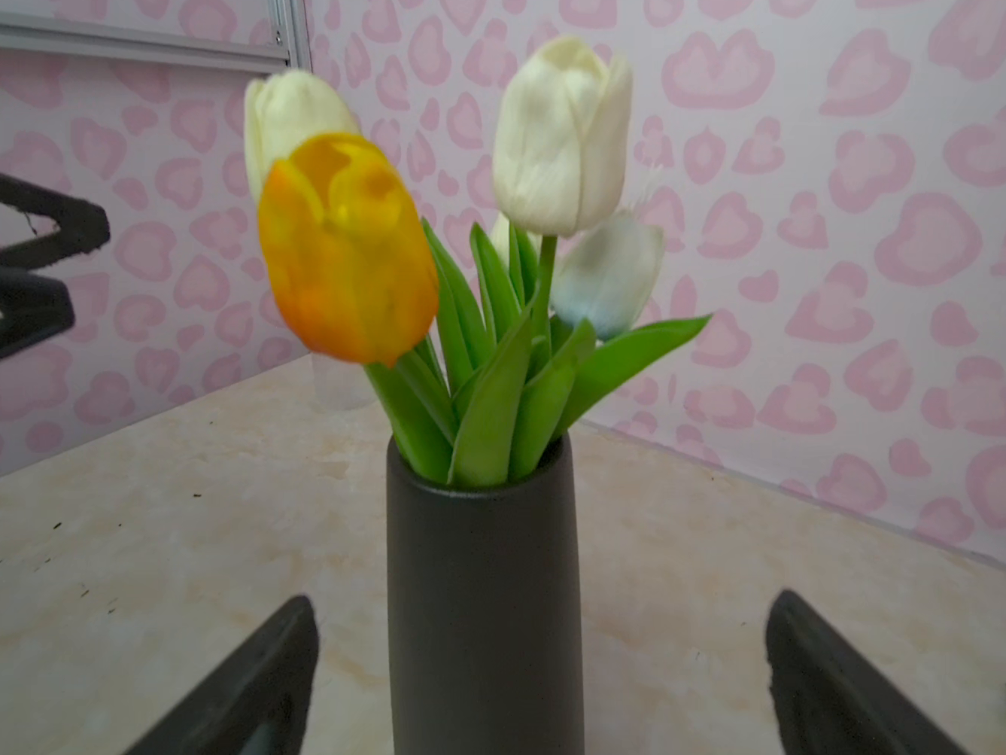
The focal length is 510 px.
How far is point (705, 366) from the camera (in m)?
0.553
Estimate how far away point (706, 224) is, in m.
0.515
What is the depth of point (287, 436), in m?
0.577
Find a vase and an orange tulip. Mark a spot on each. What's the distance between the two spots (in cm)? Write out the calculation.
Vase: at (485, 624), depth ≈ 17.8 cm
Orange tulip: at (344, 248), depth ≈ 9.1 cm
Offset in the image plane ≈ 11.1 cm
Depth offset = 17.8 − 9.1 = 8.7 cm
Distance = √(offset in the image plane² + depth offset²) = √(11.1² + 8.7²) = 14.1 cm
